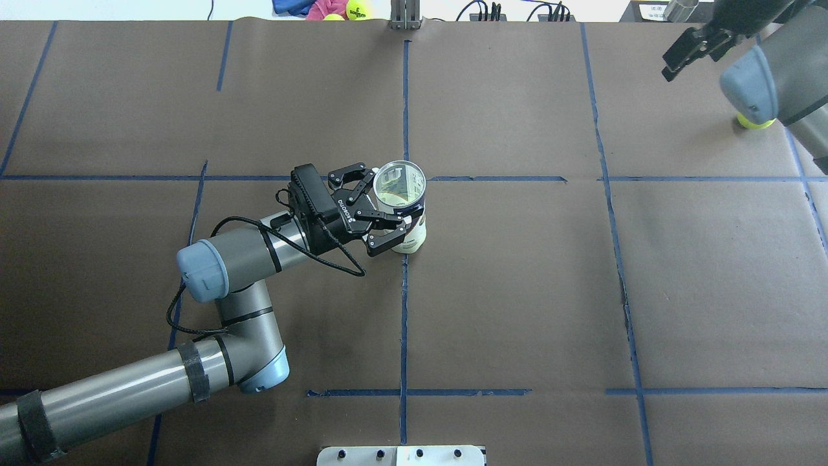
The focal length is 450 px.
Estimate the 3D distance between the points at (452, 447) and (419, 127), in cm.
60.3
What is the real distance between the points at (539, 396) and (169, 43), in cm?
106.7
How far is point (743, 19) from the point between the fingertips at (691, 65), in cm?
13.9
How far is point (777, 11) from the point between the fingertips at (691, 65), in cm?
17.3
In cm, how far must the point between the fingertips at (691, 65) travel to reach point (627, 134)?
21.8
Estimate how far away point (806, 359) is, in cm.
78.7
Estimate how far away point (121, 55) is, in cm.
99.1
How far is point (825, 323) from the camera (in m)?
0.80
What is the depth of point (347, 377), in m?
0.76
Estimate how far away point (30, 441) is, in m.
0.50
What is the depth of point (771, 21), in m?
0.57
